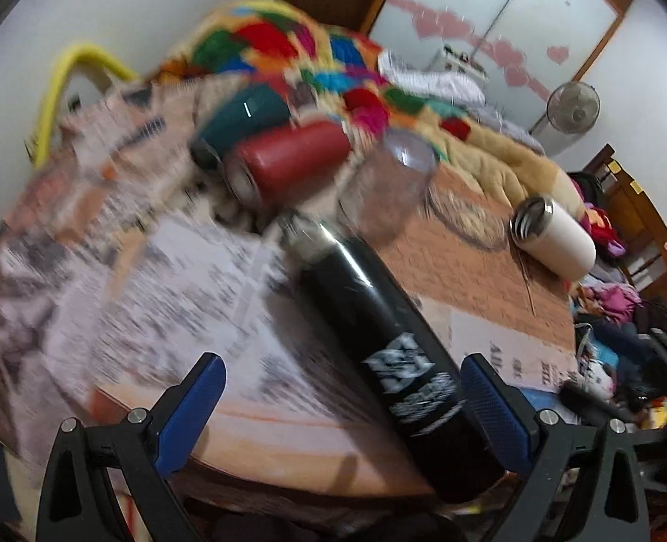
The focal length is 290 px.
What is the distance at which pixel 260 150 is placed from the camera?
20.1cm

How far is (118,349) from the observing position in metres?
0.150

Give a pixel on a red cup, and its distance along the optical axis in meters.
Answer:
(291, 163), 0.219 meters

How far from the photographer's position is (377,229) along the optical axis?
262mm

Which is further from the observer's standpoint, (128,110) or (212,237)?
(128,110)

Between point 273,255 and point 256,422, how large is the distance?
0.127 metres

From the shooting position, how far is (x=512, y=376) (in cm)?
23.4

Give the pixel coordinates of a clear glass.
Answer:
(388, 186)

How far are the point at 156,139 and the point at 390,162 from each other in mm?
424

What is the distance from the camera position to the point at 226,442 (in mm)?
147

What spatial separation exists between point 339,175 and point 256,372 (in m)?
0.209

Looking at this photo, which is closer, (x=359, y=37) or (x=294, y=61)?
(x=294, y=61)

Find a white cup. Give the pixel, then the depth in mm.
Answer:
(557, 239), 280 mm

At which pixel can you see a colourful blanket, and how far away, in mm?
(342,66), 700 mm

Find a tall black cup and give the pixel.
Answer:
(388, 343)

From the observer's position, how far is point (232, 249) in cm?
21.6

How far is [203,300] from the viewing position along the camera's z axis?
18.9 cm

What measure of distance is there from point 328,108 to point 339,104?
0.051 meters

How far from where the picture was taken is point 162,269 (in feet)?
0.620

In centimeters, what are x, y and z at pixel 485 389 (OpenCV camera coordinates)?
(5.4, 4.2, 8.4)

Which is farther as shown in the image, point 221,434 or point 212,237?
point 212,237

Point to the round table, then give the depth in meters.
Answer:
(481, 265), 0.292 meters

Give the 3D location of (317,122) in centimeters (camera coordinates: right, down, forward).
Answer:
(-1.6, -14.1, 24.5)
